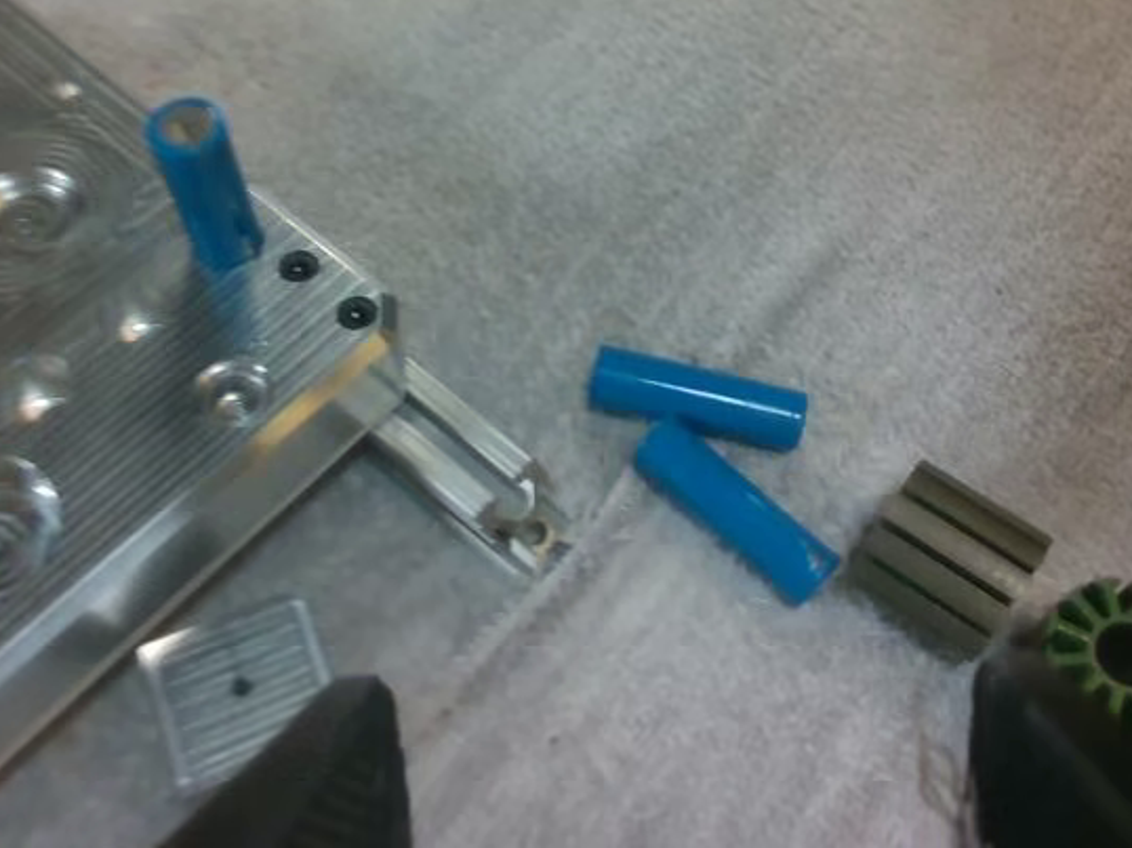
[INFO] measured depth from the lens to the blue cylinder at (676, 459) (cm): 36
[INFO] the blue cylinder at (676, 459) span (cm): 6
